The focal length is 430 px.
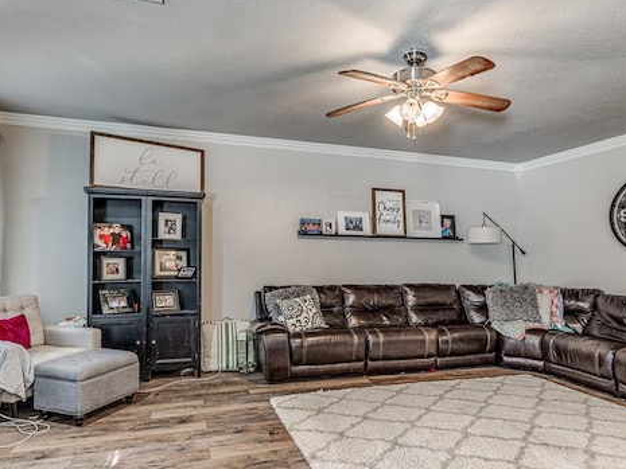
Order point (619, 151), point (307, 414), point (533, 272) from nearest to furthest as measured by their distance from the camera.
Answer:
1. point (307, 414)
2. point (619, 151)
3. point (533, 272)

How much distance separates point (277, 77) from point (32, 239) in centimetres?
300

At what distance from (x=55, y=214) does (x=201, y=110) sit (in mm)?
1861

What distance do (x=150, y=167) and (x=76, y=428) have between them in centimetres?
260

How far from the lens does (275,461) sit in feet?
8.19

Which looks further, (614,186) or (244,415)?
(614,186)

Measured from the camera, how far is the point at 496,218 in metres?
6.14

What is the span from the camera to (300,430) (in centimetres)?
292

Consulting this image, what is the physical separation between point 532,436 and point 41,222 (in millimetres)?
4754

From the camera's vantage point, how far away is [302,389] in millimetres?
3934

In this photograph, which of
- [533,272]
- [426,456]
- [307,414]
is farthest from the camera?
[533,272]

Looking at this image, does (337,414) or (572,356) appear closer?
(337,414)

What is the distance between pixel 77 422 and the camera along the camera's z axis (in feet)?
9.93

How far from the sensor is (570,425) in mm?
2979

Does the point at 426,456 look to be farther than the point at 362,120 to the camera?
No

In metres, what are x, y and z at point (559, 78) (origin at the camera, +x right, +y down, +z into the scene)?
(1.91, -1.20, 3.31)

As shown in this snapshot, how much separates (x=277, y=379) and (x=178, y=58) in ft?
9.60

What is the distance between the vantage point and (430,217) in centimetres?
583

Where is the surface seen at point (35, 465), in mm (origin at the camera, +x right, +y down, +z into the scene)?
(-1605, 1344, 2433)

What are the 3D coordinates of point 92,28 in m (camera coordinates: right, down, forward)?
(-1.36, -1.26, 2.71)

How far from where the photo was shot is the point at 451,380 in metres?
4.16

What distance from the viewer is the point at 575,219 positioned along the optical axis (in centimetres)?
532

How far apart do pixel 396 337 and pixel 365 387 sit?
2.43ft
